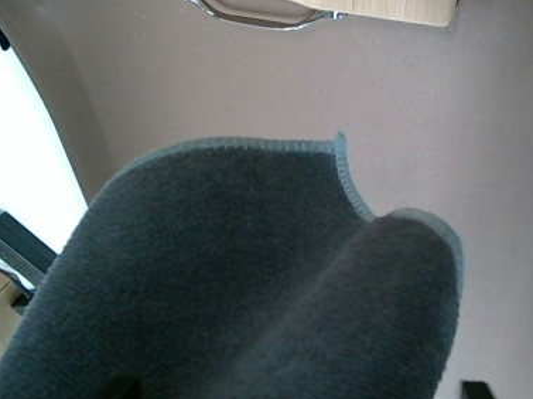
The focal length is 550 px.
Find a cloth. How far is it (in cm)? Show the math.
Position in the image: (283, 319)
Edges: (17, 333), (453, 333)
Span in the image = 453 - 17 = 436 px
Physical span ~ 12.6 cm
Distance = focal length * physical span / span in the image = 550 * 12.6 / 436 = 15.9 cm
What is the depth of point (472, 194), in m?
0.373
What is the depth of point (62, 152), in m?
0.505
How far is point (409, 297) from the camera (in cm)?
15.3
